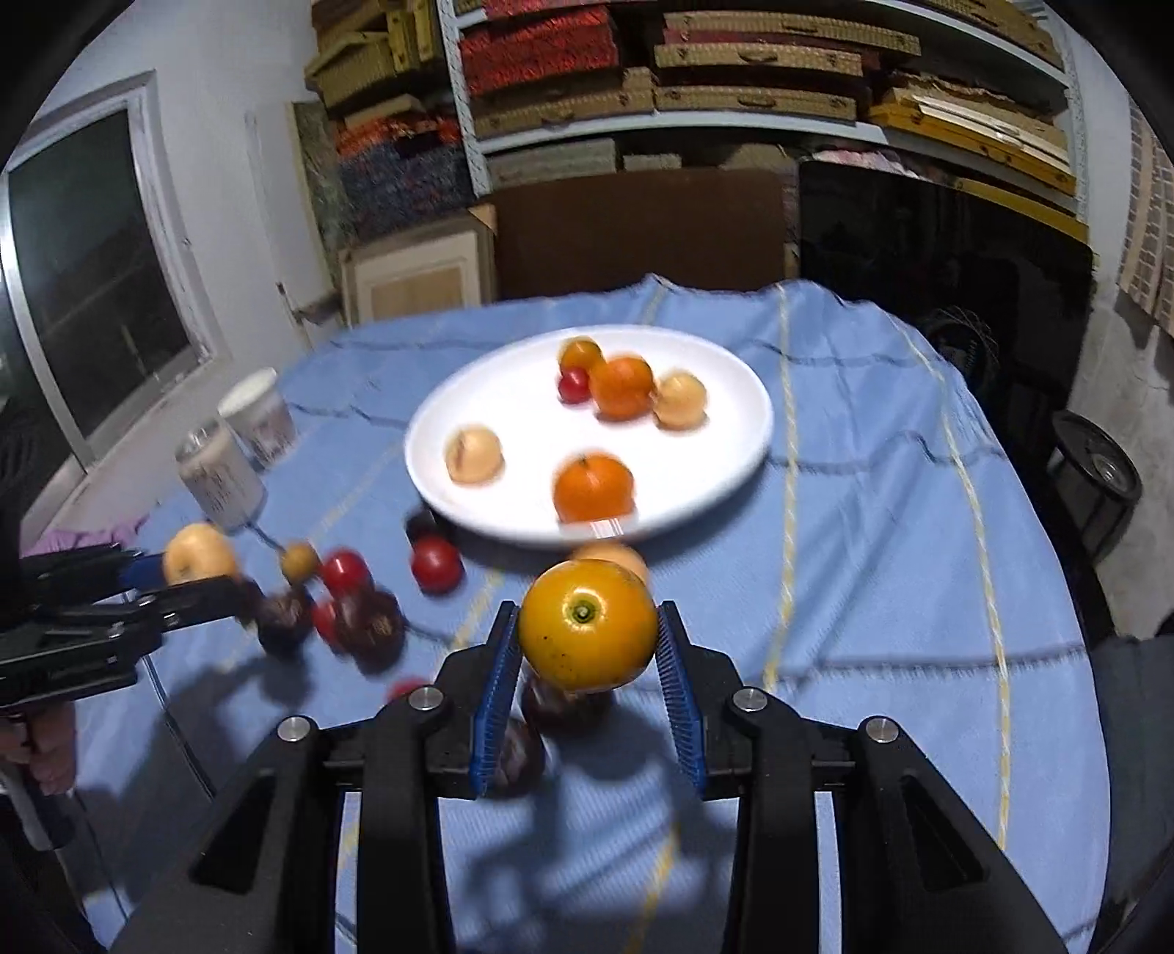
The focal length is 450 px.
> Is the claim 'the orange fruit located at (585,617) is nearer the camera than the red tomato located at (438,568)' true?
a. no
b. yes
b. yes
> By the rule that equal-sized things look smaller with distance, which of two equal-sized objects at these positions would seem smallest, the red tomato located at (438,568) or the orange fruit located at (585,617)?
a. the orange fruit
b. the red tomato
b. the red tomato
